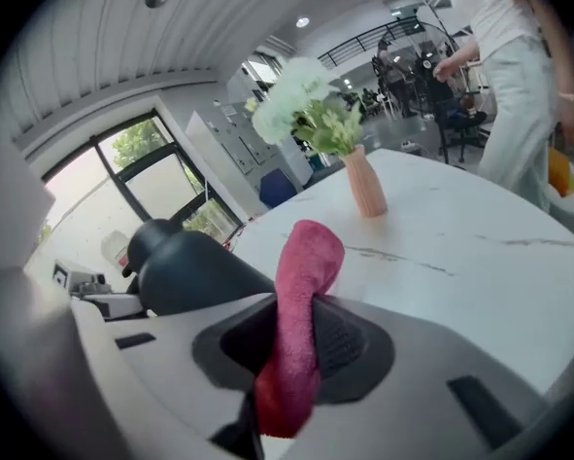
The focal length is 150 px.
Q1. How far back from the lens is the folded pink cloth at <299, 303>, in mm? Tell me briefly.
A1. In camera coordinates, the folded pink cloth at <299, 303> has a depth of 96 mm.

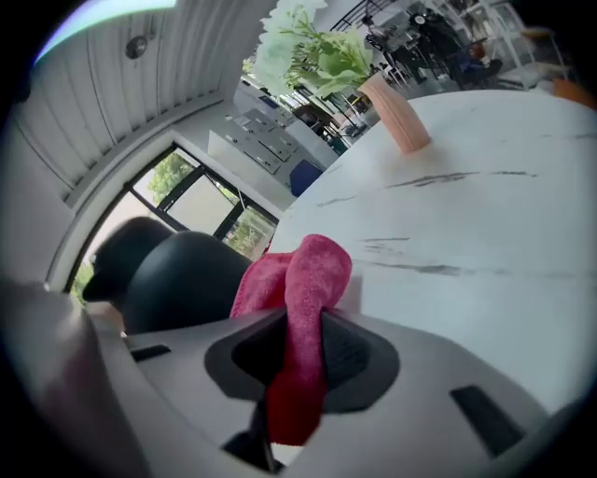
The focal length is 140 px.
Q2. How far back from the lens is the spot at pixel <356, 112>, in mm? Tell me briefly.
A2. In camera coordinates, the spot at pixel <356, 112> has a depth of 3561 mm.

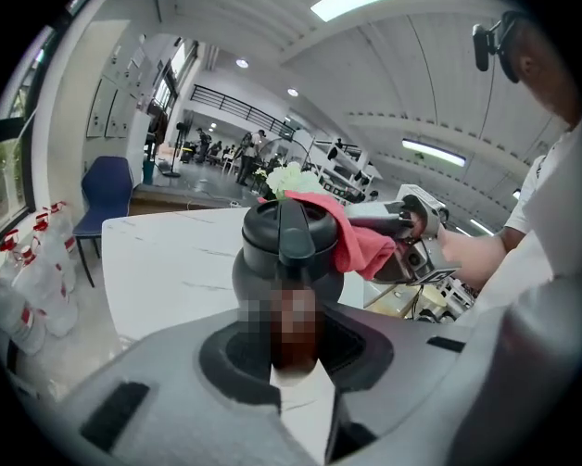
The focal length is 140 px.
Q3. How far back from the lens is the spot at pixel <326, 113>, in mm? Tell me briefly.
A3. In camera coordinates, the spot at pixel <326, 113> has a depth of 2459 mm.

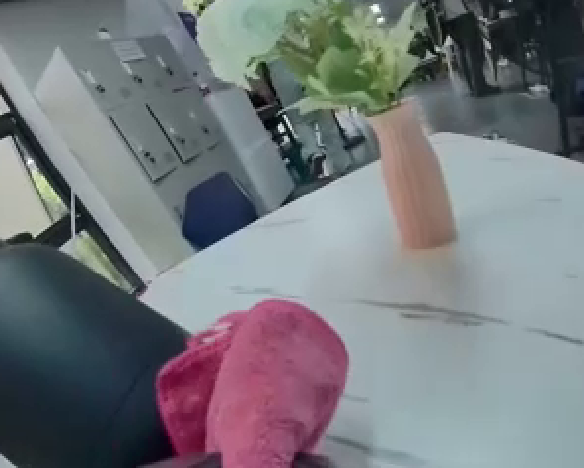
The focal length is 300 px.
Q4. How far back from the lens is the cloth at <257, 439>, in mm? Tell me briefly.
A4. In camera coordinates, the cloth at <257, 439> has a depth of 83 mm.

